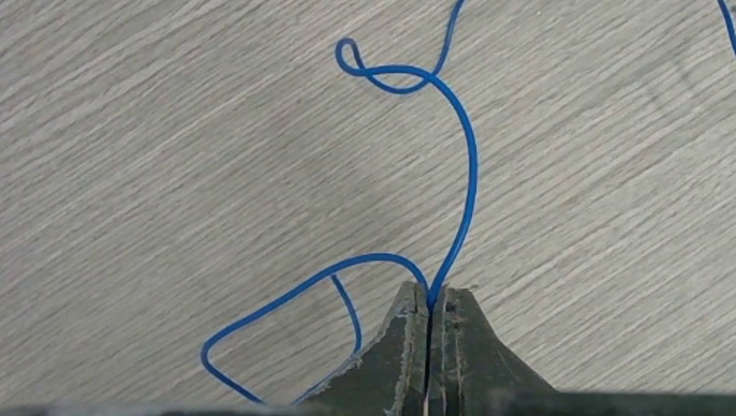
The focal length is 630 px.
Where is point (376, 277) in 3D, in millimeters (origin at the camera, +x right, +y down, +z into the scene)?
(4, 26, 238)

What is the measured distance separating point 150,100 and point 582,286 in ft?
0.57

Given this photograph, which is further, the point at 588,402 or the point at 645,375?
the point at 645,375

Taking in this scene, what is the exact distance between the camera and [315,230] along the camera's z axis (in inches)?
9.47

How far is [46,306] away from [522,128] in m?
0.19

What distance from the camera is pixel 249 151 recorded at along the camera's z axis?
24.3cm

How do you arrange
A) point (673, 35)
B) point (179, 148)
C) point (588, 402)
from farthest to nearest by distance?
1. point (179, 148)
2. point (673, 35)
3. point (588, 402)

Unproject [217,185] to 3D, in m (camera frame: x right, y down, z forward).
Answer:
(-0.055, -0.008, 0.245)

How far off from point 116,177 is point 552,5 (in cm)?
17.3

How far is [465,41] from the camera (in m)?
0.23

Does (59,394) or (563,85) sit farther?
(59,394)

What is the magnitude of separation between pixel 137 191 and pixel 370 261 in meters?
0.09

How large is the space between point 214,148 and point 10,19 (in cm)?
8.9

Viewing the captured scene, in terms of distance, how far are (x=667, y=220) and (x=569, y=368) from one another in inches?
2.61

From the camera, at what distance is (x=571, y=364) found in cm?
22.9

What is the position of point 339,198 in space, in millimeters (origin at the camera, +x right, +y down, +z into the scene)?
(-10, -3, 239)

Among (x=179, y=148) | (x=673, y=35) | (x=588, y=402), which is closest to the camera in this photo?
(x=588, y=402)

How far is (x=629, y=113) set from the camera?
0.727ft

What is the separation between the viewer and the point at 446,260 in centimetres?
22.8

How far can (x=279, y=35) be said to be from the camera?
9.40 inches

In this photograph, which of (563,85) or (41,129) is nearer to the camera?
(563,85)

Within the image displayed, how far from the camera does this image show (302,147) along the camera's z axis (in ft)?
0.79

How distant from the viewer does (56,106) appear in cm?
25.2
